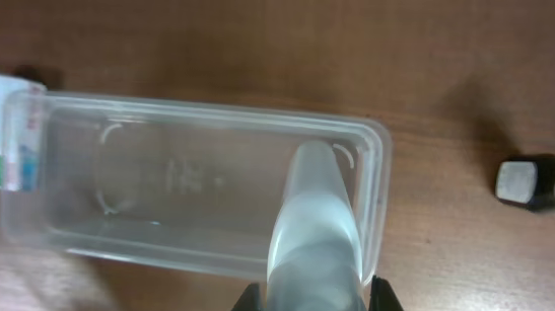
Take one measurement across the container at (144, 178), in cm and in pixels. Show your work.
Real span ≈ 41.4 cm
Opposite edges: (4, 172), (385, 205)
Span in the image = √((385 - 4)² + (205 - 172)²) = 382 px
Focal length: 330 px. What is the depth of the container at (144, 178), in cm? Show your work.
Distance from the camera = focal length × real span / span in the image = 330 × 41.4 / 382 = 35.8 cm
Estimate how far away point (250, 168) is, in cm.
35.8
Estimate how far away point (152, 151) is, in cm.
36.8
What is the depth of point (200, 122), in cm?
36.0
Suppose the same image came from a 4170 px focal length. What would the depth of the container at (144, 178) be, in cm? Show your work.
Distance from the camera = focal length × real span / span in the image = 4170 × 41.4 / 382 = 451.9 cm
